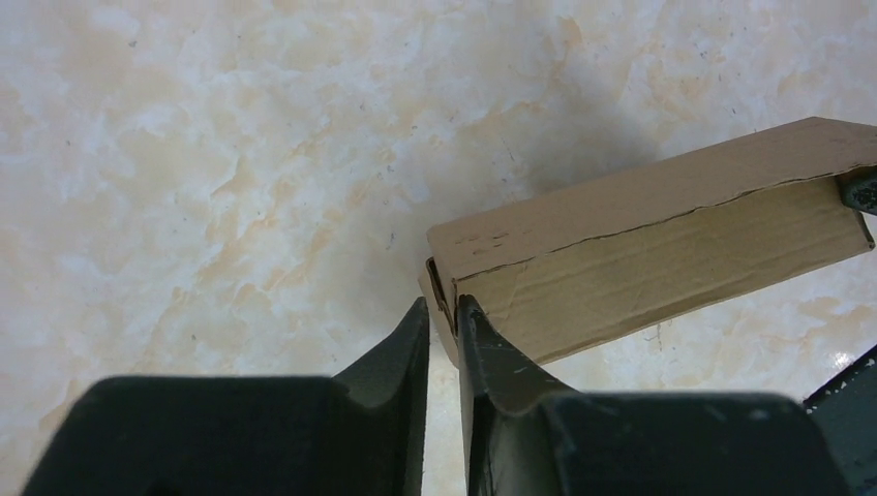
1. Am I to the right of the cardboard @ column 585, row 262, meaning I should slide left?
no
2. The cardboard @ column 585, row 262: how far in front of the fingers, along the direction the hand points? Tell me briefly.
Roughly 2.6 cm ahead of the tips.
